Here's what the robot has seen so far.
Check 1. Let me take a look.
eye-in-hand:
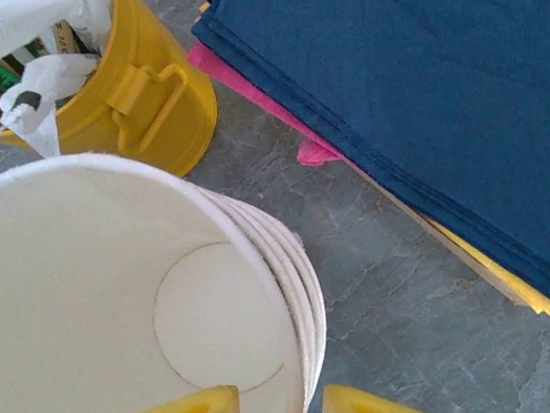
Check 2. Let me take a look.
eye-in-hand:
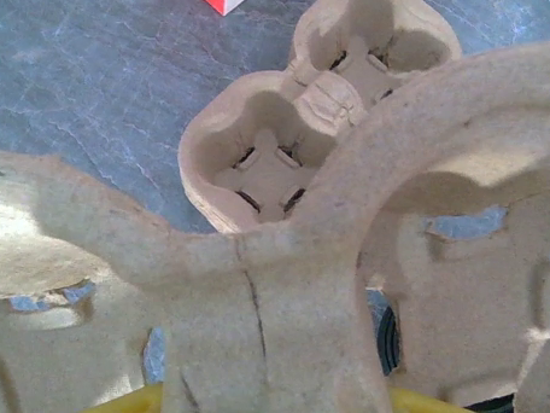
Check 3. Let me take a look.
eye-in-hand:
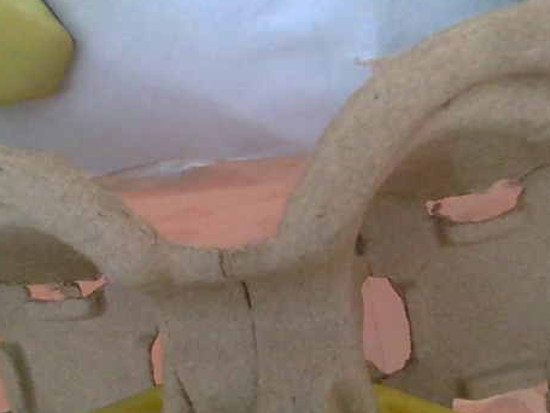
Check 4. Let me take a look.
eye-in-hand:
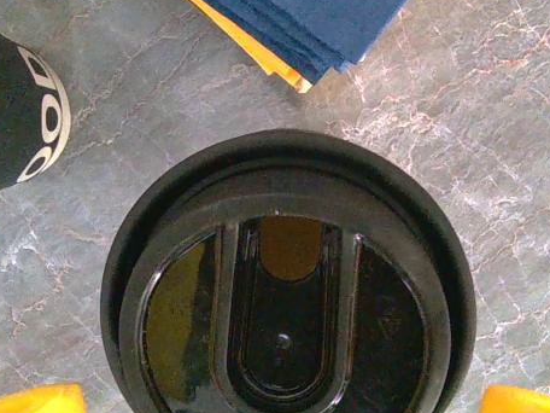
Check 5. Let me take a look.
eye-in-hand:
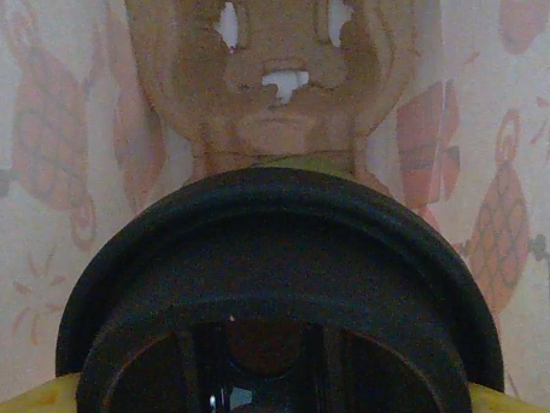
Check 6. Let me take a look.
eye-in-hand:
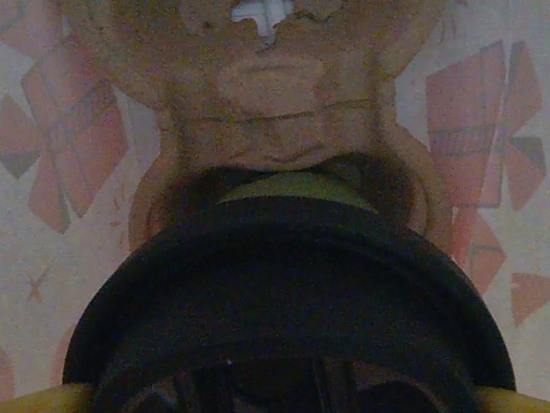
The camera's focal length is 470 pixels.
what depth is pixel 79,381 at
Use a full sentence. From where the picture was taken, pixel 79,381 is about 9 centimeters away.
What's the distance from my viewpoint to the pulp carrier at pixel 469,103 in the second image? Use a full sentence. The pulp carrier at pixel 469,103 in the second image sits 7 centimeters from the camera.
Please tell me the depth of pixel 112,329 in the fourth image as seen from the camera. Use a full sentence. In camera coordinates, pixel 112,329 in the fourth image has a depth of 11 centimeters.
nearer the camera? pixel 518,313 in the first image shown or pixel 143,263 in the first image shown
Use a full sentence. Comparing pixel 518,313 in the first image shown and pixel 143,263 in the first image shown, the smaller distance from the camera belongs to pixel 143,263 in the first image shown.
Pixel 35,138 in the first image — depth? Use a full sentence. Pixel 35,138 in the first image has a depth from the camera of 11 centimeters.
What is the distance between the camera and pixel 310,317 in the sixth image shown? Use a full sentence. The photo places pixel 310,317 in the sixth image shown at a depth of 7 centimeters.
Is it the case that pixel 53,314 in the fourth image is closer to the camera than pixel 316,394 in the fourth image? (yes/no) No.
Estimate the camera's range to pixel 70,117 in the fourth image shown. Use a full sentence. Measured from the camera, pixel 70,117 in the fourth image shown is 22 centimeters away.
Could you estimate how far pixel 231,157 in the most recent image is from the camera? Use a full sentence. Pixel 231,157 in the most recent image has a depth from the camera of 14 centimeters.
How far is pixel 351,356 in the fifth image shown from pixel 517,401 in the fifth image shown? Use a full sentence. As the crow flies, pixel 351,356 in the fifth image shown to pixel 517,401 in the fifth image shown is 3 centimeters.
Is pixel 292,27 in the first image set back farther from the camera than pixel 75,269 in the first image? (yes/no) Yes.
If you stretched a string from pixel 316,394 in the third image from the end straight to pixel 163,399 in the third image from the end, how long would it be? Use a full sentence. Pixel 316,394 in the third image from the end and pixel 163,399 in the third image from the end sit about 3 centimeters from each other.
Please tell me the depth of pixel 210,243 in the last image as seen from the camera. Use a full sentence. The distance between the camera and pixel 210,243 in the last image comes out to 9 centimeters.
